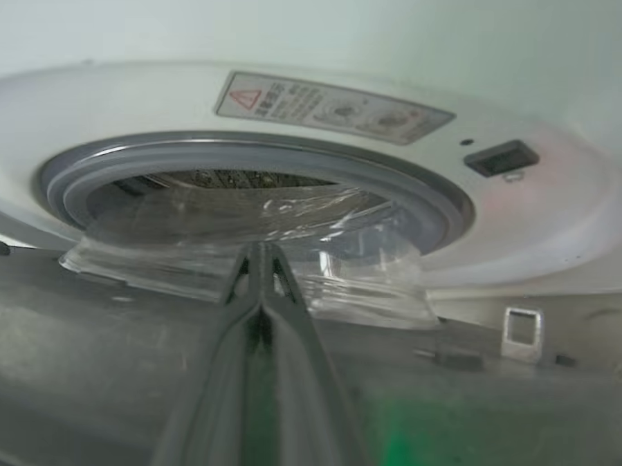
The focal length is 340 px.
In this image, which is closer: point (237, 131) or point (33, 177)?
A: point (237, 131)
B: point (33, 177)
Answer: A
In the actual world, point (237, 131) is how far from point (265, 95)?
A: 3.1 centimeters
B: 1.6 centimeters
C: 5.9 centimeters
Answer: A
Could you work out the distance between point (33, 177) and point (32, 19)?
A: 33.6 centimeters
B: 16.2 centimeters
Answer: B
I'd like the distance from the camera to point (265, 95).
A: 5.4 centimeters
B: 3.5 centimeters
C: 13.4 centimeters
D: 8.5 centimeters
Answer: C
What is the range offset of point (229, 111) behind point (32, 19)?
A: 6.9 centimeters
B: 1.7 centimeters
C: 3.4 centimeters
Answer: A
Report the depth value at point (567, 16).
A: 4.6 centimeters
B: 8.4 centimeters
Answer: B
does point (315, 133) exceed 30 centimeters in distance from the camera
A: Yes
B: No
Answer: B
